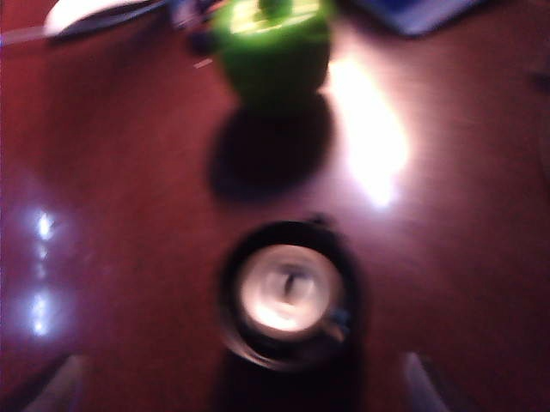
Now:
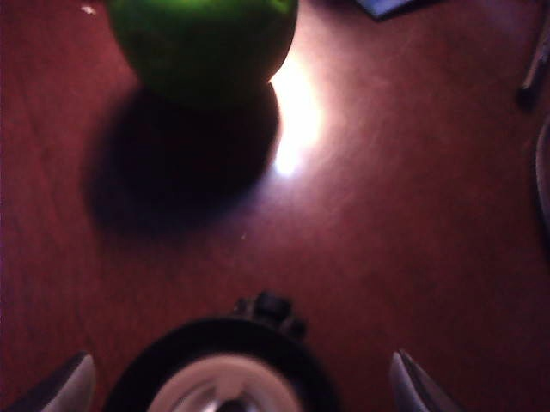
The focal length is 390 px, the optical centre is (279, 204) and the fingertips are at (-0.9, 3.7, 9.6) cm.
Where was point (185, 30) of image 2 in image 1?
[262, 61]
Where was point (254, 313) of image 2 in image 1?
[309, 221]
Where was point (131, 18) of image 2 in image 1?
[229, 60]
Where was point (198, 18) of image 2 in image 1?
[267, 54]
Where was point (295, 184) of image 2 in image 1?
[347, 161]
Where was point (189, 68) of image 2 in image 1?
[266, 85]
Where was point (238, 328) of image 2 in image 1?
[298, 229]
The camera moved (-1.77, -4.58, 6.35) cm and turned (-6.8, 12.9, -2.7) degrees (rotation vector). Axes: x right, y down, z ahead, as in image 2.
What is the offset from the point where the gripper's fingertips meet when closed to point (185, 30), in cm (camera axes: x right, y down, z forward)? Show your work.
Match in image 1: (262, 61)
Lens distortion: small
Without the rotation = (262, 61) rotated by (6.8, -12.9, 2.7) degrees = (177, -3)
Disparity in y = -3 - 30 = -33 px
Pixels from centre = -3 - 204 = -207 px
Depth = (focal length × move down - pixels from centre × move ahead) / disparity = (390 × (-4.58) - (-207) × 6.35) / (-33) = (-1786.2 - (-1314.45)) / (-33) = -471.75 / (-33) = 14.3 cm
Right of the camera = (x - centre x) × depth / focal length = (185 - 279) × 14.3 / 390 = -3.4 cm
Down from the camera = (y - centre y) × depth / focal length = (30 - 204) × 14.3 / 390 = -6.4 cm
From the fingertips = (right, down, depth) - fingertips = (-3.4, -6.4, 14.3) - (-0.9, 3.7, 9.6) = (-2.5, -10.1, 4.7) cm
Between the fingers? no
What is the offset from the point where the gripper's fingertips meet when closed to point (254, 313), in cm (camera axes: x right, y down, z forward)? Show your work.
Match in image 1: (309, 221)
Lens distortion: small
Without the rotation = (309, 221) rotated by (6.8, -12.9, 2.7) degrees = (221, 174)
Disparity in y = 174 - 313 = -139 px
Pixels from centre = 174 - 204 = -30 px
Depth = (focal length × move down - pixels from centre × move ahead) / disparity = (390 × (-4.58) - (-30) × 6.35) / (-139) = (-1786.2 - (-190.5)) / (-139) = -1595.7 / (-139) = 11.5 cm
Right of the camera = (x - centre x) × depth / focal length = (254 - 279) × 11.5 / 390 = -0.7 cm
Down from the camera = (y - centre y) × depth / focal length = (313 - 204) × 11.5 / 390 = 3.2 cm
From the fingertips = (right, down, depth) - fingertips = (-0.7, 3.2, 11.5) - (-0.9, 3.7, 9.6) = (0.2, -0.5, 1.9) cm
Between the fingers? no
